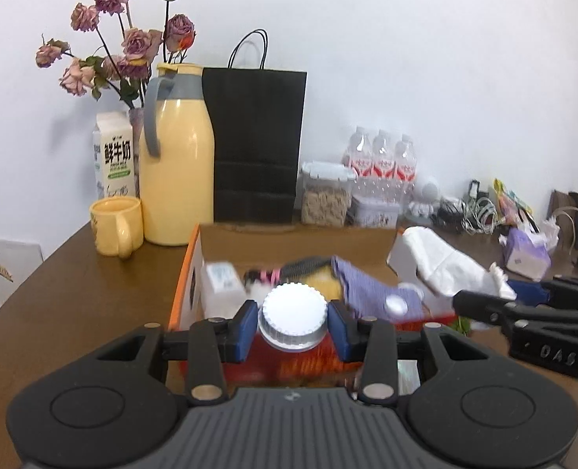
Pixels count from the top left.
Q: Could you estimate how far pixel (456, 112) is from the camera?
A: 27 in
Q: How far from the camera would you say pixel (290, 54) is?
A: 24 in
Q: In terms of distance from the camera, does pixel (523, 166) exceed pixel (246, 103)? Return a boolean.
A: True
